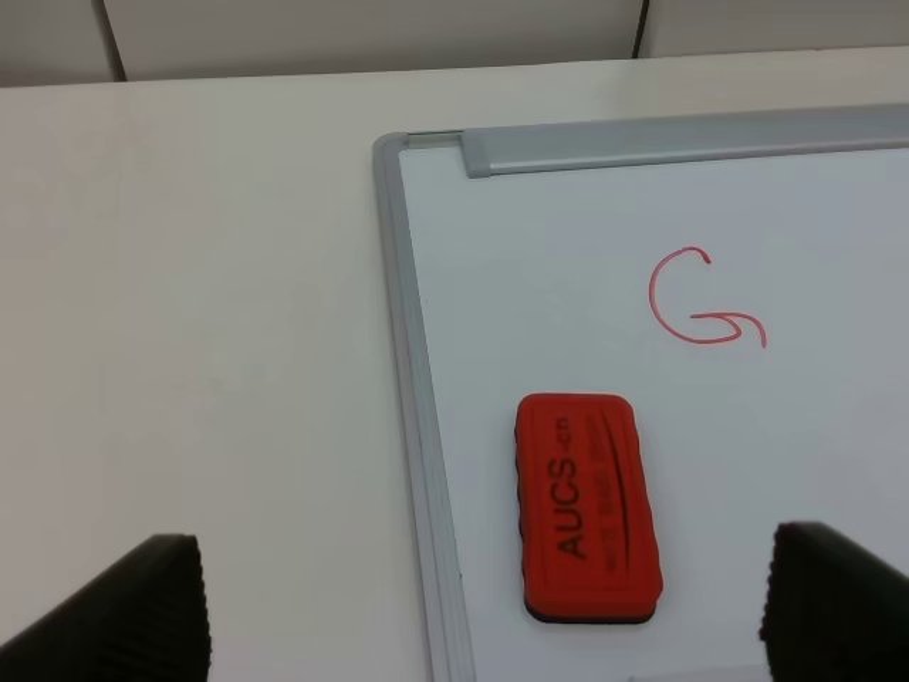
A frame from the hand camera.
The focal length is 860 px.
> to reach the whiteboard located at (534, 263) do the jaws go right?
yep
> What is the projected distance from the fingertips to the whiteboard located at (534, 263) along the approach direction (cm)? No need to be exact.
39
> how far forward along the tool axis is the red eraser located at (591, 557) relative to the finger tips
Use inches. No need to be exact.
8
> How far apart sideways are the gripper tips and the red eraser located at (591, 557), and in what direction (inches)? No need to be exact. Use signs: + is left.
-2
